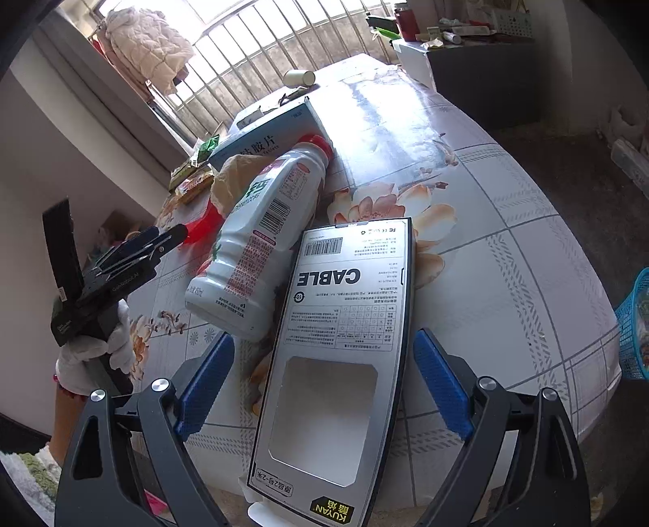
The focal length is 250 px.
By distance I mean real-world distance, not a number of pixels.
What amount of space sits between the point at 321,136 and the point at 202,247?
0.201 meters

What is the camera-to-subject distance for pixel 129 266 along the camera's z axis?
0.157 meters

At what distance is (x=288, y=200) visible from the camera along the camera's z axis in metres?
0.185

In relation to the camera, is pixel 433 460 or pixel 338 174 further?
pixel 338 174

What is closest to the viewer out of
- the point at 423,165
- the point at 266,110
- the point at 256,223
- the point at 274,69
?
the point at 256,223

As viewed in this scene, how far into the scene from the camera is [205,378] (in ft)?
0.266

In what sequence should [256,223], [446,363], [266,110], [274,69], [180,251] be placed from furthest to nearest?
1. [274,69]
2. [266,110]
3. [180,251]
4. [256,223]
5. [446,363]

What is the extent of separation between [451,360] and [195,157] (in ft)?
2.089

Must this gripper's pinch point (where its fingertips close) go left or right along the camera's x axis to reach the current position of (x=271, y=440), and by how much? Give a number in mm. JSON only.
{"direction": "left", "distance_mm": 30}

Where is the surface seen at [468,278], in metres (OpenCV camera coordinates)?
(0.093, 0.006, 0.140)

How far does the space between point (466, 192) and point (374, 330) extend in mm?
135

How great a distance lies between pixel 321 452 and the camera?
0.107m

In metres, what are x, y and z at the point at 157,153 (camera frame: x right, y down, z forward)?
(-0.870, -0.617, 1.011)

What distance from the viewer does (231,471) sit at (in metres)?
0.140

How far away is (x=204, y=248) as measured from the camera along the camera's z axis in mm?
295

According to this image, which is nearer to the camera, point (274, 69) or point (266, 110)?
point (266, 110)

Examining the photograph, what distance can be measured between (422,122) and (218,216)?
0.916 ft

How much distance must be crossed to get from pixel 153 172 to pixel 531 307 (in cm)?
150.3

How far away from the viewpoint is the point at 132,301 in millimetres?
338

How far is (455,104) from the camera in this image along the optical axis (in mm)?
684

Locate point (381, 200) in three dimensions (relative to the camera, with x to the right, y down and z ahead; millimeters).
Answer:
(51, -59, 203)

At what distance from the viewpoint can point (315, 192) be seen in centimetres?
20.1

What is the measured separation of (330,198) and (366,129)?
118 millimetres

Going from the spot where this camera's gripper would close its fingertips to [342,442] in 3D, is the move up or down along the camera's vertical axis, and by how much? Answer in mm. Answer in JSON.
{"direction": "down", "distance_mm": 52}

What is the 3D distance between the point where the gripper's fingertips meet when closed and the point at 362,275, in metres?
0.043

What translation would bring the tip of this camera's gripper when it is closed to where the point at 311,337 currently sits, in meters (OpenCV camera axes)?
(-0.007, 0.002, 0.011)

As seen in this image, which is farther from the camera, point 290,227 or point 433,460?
point 290,227
